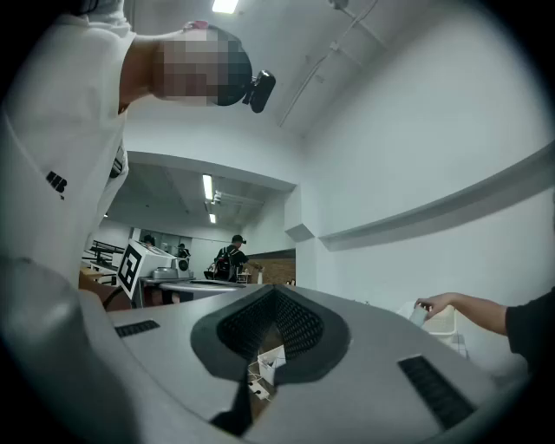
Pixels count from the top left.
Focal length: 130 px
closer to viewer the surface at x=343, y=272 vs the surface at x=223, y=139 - The surface at x=343, y=272.
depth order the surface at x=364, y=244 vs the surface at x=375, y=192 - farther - The surface at x=364, y=244.
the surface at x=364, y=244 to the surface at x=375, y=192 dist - 44.8 cm.
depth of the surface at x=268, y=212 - 286.8 cm.
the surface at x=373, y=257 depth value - 85.7 cm.
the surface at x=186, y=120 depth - 112.6 cm.
